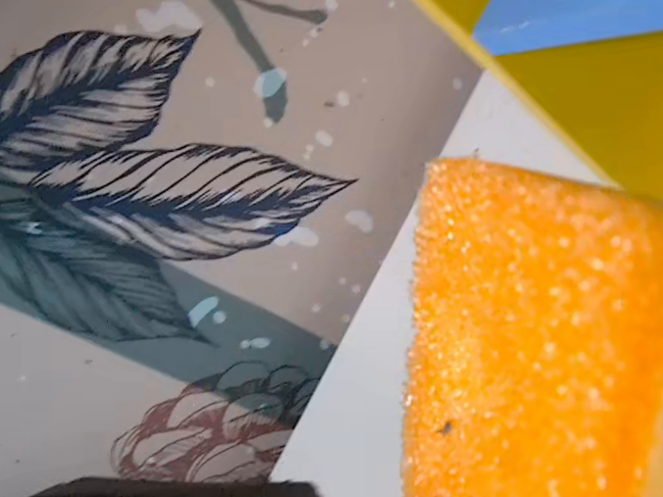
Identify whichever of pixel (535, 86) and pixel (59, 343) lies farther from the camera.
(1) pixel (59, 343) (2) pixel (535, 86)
1
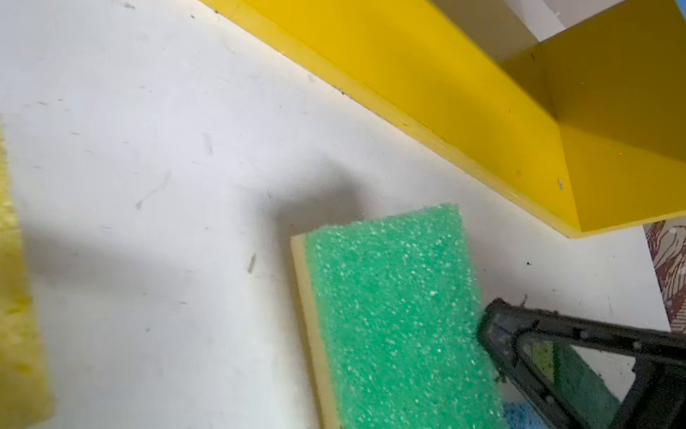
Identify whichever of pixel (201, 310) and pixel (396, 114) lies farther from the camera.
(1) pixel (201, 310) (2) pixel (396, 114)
2
